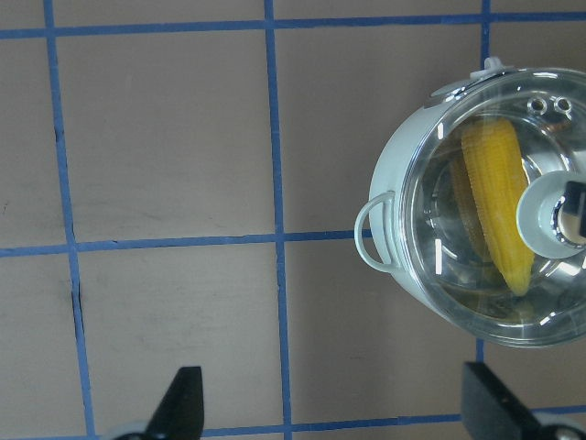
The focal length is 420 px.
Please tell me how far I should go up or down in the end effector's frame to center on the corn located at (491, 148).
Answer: up 10.0 centimeters
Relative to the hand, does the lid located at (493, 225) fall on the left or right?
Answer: right
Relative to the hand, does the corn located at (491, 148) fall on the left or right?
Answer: right
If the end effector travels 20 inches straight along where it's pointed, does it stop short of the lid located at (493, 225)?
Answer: no
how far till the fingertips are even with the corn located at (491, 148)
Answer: ~24.8 centimeters
